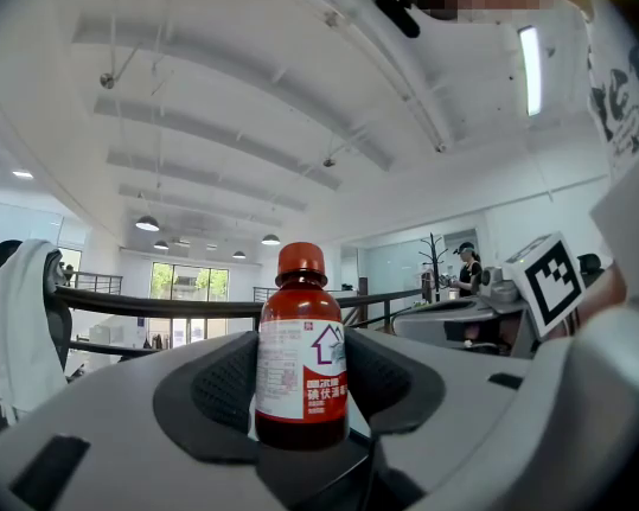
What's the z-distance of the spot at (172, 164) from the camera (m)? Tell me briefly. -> Around 3.12 meters.
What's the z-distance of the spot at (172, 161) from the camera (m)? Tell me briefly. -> Around 3.05 meters.
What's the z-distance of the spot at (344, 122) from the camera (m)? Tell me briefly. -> Around 2.61 meters.
